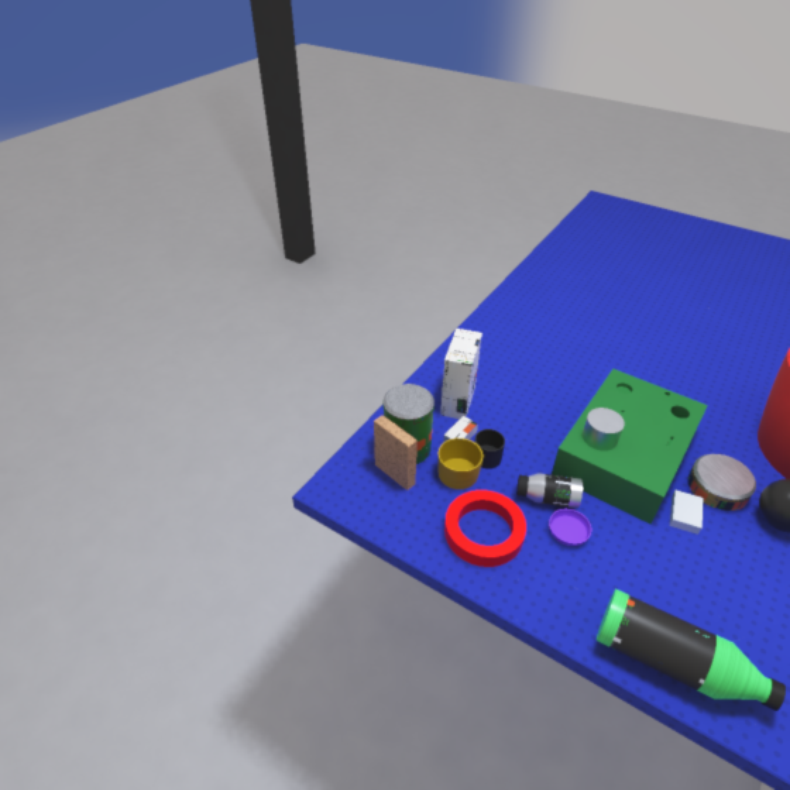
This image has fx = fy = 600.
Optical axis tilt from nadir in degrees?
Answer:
47°
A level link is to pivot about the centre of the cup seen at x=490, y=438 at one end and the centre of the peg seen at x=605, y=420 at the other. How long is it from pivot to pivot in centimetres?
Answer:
16 centimetres
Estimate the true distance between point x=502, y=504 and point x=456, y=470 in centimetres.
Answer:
8 centimetres
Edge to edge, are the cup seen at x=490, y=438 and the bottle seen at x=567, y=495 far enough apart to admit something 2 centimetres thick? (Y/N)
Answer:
Y
